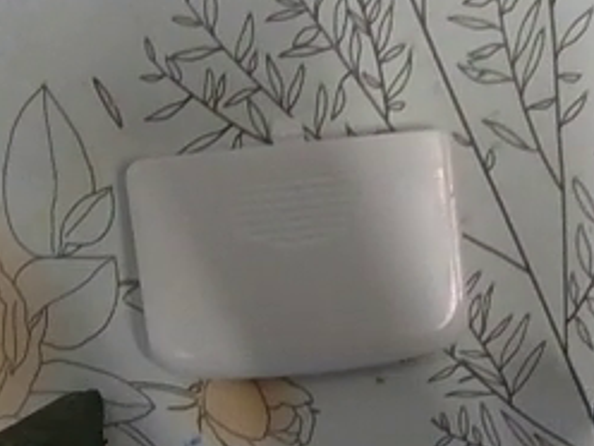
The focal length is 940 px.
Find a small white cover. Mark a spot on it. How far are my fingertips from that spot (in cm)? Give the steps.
Where the fingertips would meet: at (349, 412), depth ≈ 14.9 cm
Small white cover: at (295, 257), depth ≈ 14.6 cm
Forward = object depth − fingertip depth = 14.6 − 14.9 = -0.3 cm
Right of the fingertips ≈ -0.8 cm
Down from the fingertips ≈ -2.4 cm
Total distance = √(forward² + right² + down²) = √((-0.3)² + (-0.8)² + (-2.4)²) = 2.5 cm
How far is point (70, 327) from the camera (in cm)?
14.9
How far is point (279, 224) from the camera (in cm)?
14.4
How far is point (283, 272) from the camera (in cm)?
14.7
